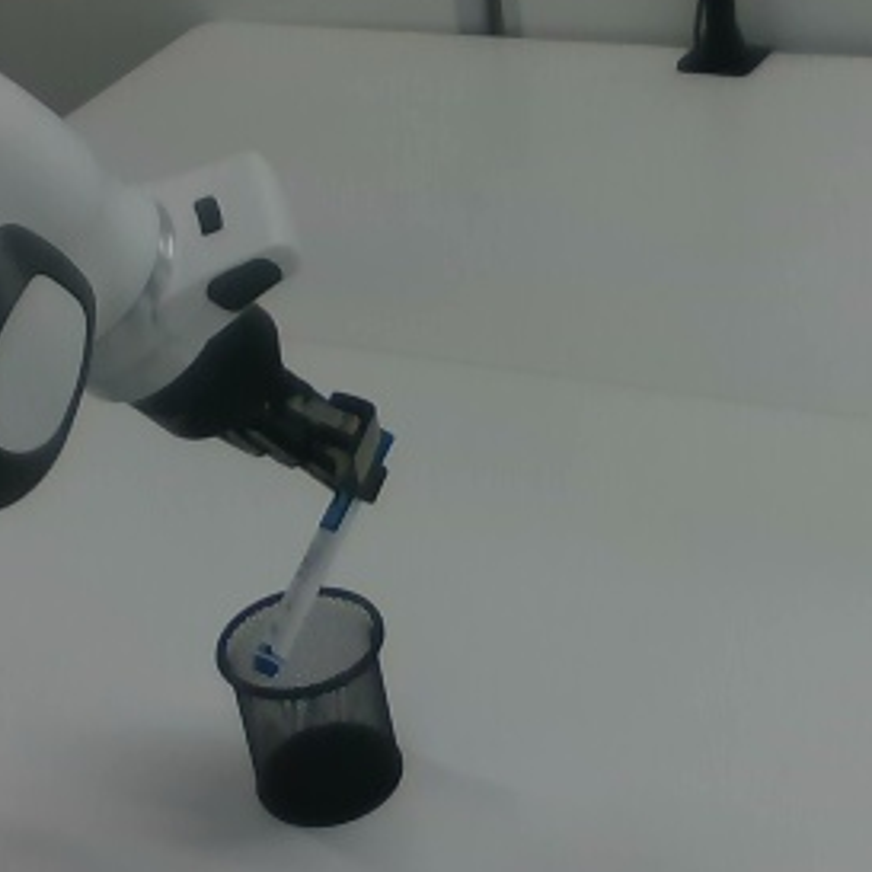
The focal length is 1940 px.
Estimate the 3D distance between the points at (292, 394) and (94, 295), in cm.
13.8
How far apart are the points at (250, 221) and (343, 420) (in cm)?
12.2
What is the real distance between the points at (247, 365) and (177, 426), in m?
0.045
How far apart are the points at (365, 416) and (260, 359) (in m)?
0.059
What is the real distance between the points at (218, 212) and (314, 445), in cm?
15.8
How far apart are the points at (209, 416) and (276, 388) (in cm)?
3.5
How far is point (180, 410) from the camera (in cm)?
88.1
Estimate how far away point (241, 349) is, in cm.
88.1
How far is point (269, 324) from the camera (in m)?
0.905
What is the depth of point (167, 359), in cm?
84.4
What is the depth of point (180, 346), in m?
0.844
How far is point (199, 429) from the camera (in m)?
0.897
